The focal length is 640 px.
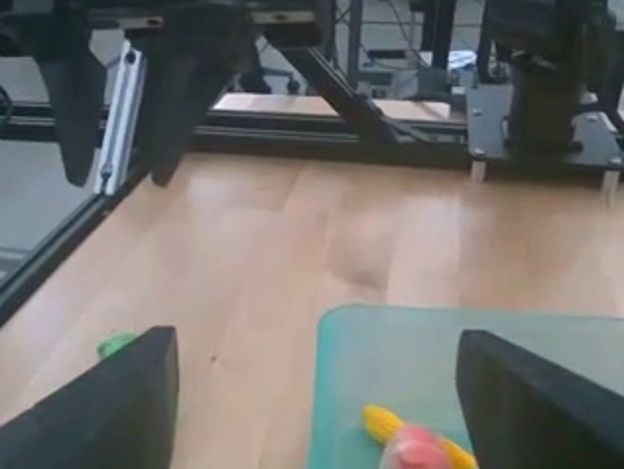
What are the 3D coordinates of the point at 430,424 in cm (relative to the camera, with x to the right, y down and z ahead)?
(5.7, 9.3, 31.4)

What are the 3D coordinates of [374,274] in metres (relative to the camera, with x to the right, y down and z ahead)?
(0.042, 0.028, 0.444)

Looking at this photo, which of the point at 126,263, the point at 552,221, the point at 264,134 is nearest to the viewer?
the point at 126,263

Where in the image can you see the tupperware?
(510, 328)

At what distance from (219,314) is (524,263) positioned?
0.216 meters

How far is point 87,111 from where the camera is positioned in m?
0.296

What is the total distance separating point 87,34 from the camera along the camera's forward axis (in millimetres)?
298

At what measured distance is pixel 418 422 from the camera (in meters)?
0.314

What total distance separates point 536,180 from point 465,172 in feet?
0.195

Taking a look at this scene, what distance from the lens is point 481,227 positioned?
1.648ft

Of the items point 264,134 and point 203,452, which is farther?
point 264,134

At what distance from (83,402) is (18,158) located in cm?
305.7

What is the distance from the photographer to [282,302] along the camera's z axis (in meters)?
0.414

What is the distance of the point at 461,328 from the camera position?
29.3 cm

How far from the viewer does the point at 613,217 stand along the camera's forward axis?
1.692ft

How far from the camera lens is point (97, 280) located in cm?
43.3

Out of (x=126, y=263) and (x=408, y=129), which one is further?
(x=408, y=129)

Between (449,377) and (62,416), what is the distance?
0.836 ft
